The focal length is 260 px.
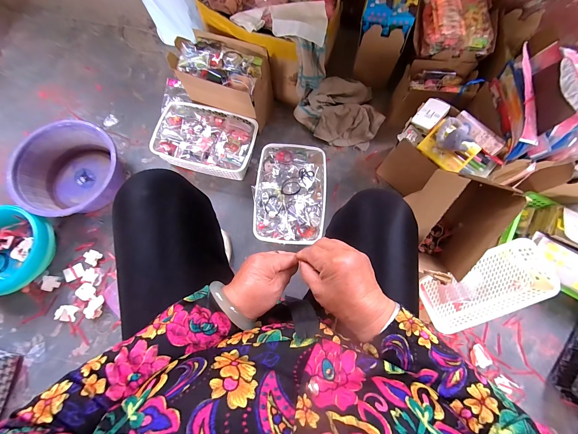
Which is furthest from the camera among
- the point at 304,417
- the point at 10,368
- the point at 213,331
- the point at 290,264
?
the point at 10,368

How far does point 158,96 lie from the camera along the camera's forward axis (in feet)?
3.026

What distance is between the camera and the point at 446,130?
607 mm

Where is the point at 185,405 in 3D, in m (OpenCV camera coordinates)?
(-0.072, 0.132, 0.180)

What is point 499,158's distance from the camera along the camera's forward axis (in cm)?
66.0

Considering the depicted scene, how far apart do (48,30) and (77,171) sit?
62.2 centimetres

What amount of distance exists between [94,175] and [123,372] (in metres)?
0.805

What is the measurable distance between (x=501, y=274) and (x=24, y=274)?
1.206 meters

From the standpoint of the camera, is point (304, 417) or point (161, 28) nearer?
point (304, 417)

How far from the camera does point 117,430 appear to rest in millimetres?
174

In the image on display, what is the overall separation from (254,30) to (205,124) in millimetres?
287

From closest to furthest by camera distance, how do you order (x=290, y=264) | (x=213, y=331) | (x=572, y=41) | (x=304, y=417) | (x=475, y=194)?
(x=304, y=417) < (x=213, y=331) < (x=290, y=264) < (x=475, y=194) < (x=572, y=41)

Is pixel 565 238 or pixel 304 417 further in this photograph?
pixel 565 238

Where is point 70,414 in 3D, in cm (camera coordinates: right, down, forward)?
(-20.1, 18.1, 23.7)

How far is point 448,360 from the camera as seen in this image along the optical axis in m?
0.261

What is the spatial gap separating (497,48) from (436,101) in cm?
30.0

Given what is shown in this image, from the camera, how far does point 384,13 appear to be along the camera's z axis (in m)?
0.735

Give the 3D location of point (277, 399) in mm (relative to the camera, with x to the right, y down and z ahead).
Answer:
(-8, 133, 187)

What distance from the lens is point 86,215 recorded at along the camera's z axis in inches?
31.66

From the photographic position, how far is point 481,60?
0.761m

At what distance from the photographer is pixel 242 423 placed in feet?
0.558

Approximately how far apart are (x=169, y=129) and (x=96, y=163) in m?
0.295
